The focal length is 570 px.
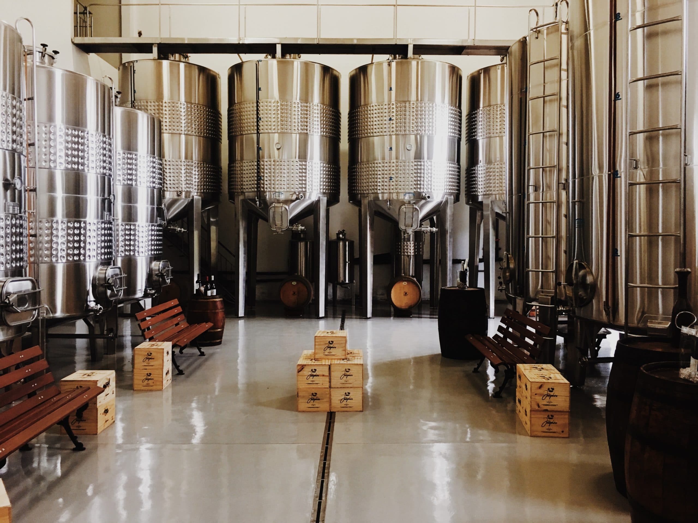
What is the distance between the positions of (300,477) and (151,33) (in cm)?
1037

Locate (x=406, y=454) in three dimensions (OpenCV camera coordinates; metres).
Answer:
(0.36, 1.21, 3.54)

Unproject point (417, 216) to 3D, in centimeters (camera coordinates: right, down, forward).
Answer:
(111, -72, 912)

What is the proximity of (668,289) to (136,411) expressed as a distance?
13.3 ft

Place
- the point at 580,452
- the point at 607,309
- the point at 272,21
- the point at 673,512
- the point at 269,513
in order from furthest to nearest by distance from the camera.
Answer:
the point at 272,21
the point at 607,309
the point at 580,452
the point at 269,513
the point at 673,512

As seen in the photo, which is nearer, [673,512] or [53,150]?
[673,512]

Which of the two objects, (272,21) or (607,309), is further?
(272,21)

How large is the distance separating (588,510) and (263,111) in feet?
24.9

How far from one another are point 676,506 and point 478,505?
38.1 inches

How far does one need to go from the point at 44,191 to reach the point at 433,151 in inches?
229

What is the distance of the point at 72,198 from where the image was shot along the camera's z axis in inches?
208

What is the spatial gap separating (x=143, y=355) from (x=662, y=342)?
13.1 ft

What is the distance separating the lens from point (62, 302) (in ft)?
17.1

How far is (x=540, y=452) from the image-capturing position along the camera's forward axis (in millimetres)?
3564

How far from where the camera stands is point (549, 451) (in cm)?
359

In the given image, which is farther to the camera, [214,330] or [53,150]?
[214,330]

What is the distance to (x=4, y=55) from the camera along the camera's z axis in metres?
4.34

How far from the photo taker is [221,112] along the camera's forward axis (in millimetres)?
10672

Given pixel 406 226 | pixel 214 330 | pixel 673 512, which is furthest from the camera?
pixel 406 226

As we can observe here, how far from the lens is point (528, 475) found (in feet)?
10.6

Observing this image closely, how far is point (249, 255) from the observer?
10.7 metres

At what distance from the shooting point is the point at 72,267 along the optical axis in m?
5.30

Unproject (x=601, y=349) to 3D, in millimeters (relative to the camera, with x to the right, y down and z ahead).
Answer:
(3034, 1062, 6809)
